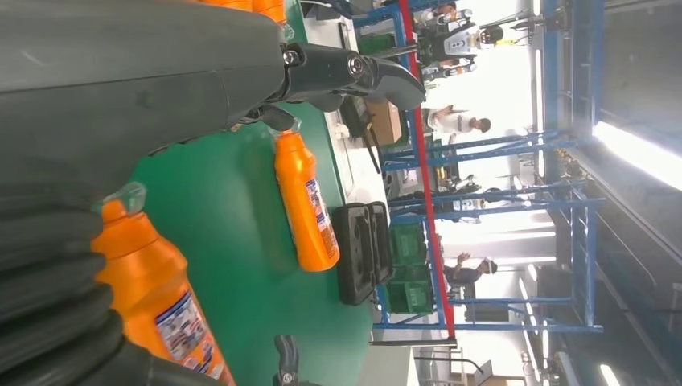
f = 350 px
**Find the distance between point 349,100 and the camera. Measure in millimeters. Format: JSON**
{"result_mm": 1001}

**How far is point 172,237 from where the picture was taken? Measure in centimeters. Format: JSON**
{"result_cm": 39}

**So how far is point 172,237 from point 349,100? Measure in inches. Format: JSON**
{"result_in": 28}

